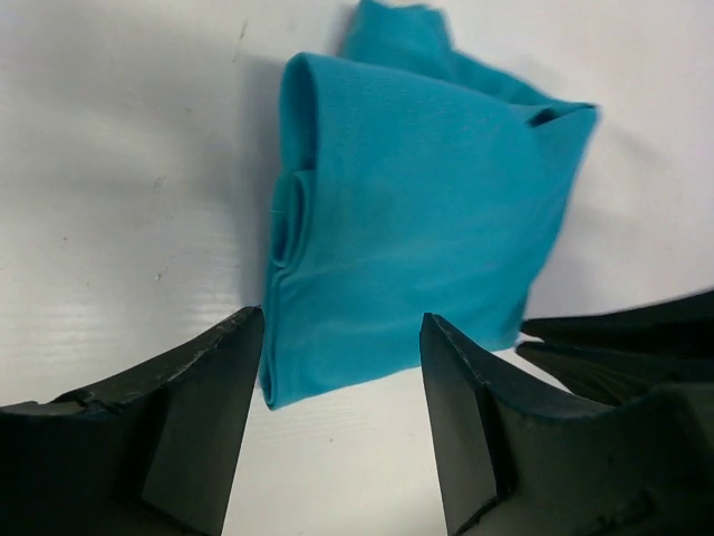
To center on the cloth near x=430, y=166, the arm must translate right.
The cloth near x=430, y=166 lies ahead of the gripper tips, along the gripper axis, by 7.4 centimeters.
